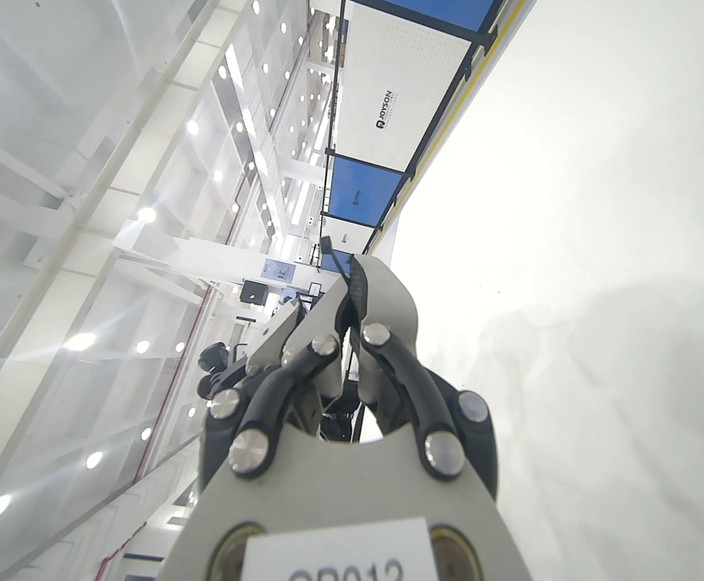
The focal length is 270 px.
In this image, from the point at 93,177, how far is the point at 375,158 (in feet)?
16.898

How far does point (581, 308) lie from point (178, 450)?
9.210 metres

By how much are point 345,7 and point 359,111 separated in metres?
0.716

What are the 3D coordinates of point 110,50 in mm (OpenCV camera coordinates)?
(-3977, -3974, 3966)

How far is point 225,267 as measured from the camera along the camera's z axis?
531.8 centimetres

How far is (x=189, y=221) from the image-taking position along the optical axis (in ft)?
18.860

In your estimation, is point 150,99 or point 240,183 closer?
point 150,99

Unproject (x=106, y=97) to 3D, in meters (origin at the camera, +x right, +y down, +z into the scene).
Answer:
(-4.161, -3.301, 4.160)

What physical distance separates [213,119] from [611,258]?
749.0cm

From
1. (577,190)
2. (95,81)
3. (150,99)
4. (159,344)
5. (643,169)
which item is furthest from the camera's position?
(159,344)

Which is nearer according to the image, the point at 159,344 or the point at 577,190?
the point at 577,190

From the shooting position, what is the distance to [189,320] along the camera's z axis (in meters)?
6.735

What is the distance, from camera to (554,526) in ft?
0.443

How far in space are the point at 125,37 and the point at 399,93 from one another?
5.395 metres

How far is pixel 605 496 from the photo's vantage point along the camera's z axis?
116 mm

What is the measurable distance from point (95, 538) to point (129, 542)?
70.9 centimetres

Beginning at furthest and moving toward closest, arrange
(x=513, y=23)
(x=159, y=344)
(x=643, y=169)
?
(x=159, y=344) → (x=513, y=23) → (x=643, y=169)

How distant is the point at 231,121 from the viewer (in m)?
6.000

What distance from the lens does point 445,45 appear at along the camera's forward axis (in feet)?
5.508

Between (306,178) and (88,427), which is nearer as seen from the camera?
(88,427)

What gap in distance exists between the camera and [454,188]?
1.128 feet

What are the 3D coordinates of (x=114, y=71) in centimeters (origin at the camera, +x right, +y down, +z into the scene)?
(-402.9, -373.4, 411.8)

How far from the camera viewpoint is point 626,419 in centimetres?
11.4
